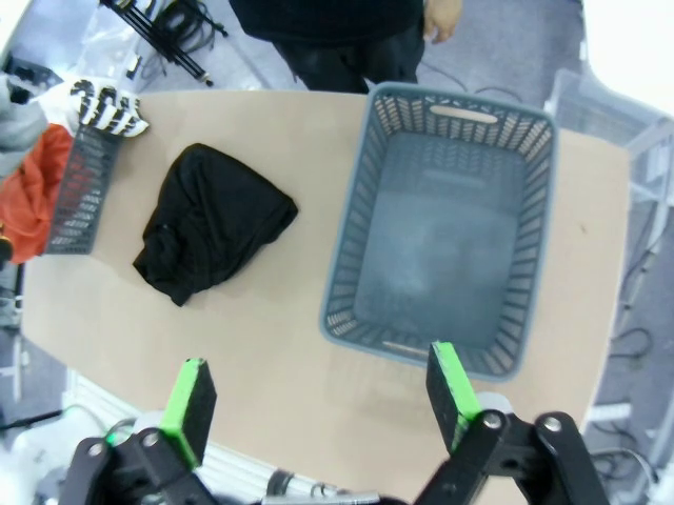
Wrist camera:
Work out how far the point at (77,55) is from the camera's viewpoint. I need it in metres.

about 1.959 metres

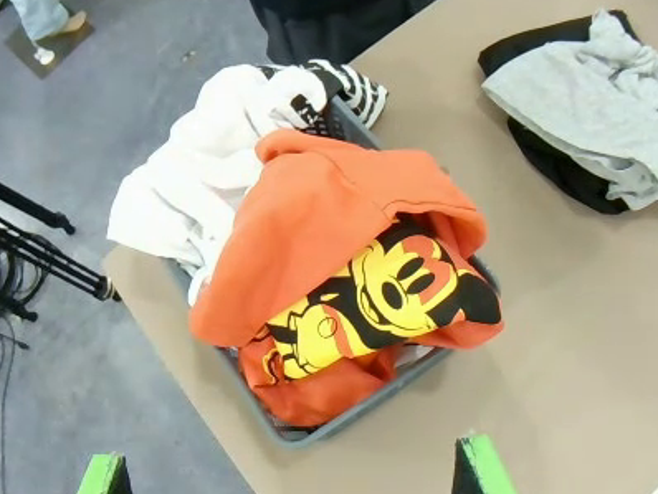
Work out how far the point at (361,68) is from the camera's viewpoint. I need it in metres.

about 0.721 metres

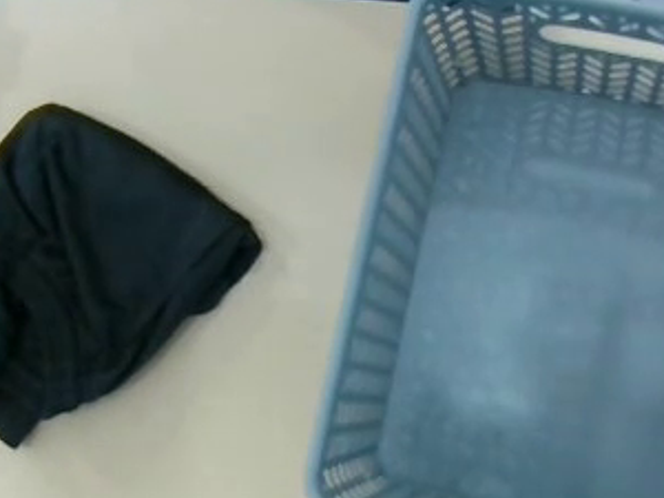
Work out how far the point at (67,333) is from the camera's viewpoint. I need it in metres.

about 0.545 metres

